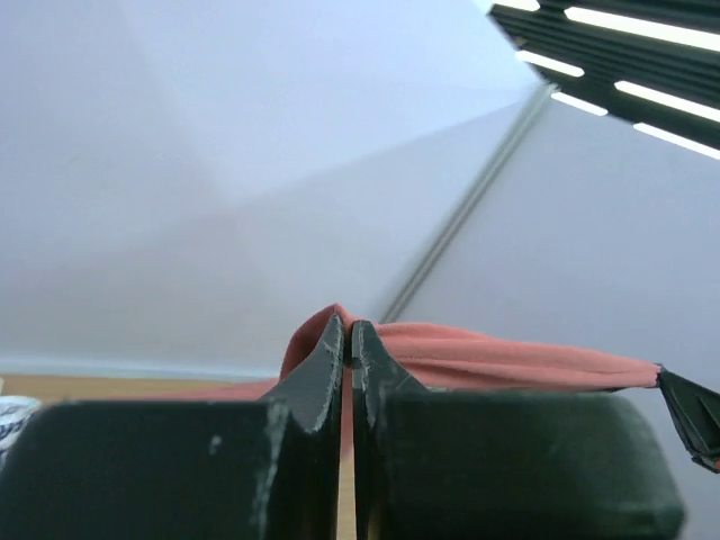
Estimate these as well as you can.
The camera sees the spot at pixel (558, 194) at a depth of 953mm.
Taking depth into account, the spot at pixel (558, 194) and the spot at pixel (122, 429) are 1039mm apart.
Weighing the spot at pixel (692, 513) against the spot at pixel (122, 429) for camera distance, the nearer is the spot at pixel (122, 429).
